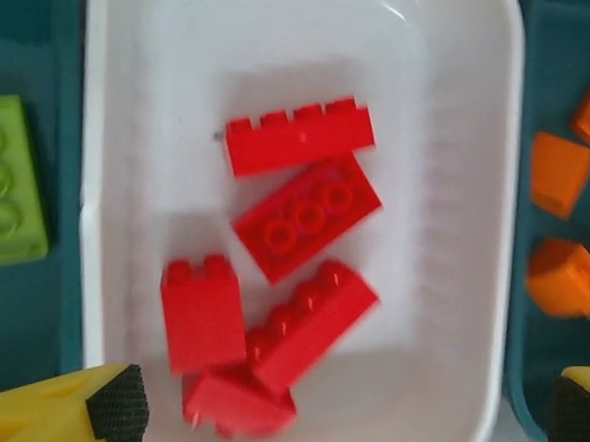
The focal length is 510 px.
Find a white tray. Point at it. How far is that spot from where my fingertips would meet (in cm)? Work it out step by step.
Where the fingertips would meet: at (347, 390), depth ≈ 9.4 cm
White tray: at (109, 150), depth ≈ 17.4 cm
Ahead = object depth - fingertip depth = 17.4 - 9.4 = 8.0 cm
Right of the fingertips ≈ -8.1 cm
Down from the fingertips ≈ -5.3 cm
Total distance = √(ahead² + right² + down²) = √(8.0² + (-8.1)² + (-5.3)²) = 12.6 cm
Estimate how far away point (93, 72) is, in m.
0.16
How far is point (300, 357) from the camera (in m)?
0.22
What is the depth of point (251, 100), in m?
0.24
